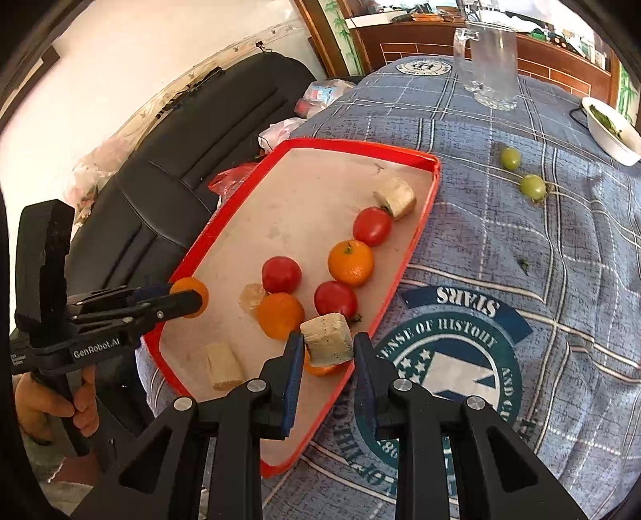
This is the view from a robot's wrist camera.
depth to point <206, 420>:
6.3 cm
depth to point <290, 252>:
23.1 cm
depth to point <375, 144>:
23.0 cm
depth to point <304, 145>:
28.1 cm
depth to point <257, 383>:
7.8 cm
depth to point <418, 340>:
16.1 cm
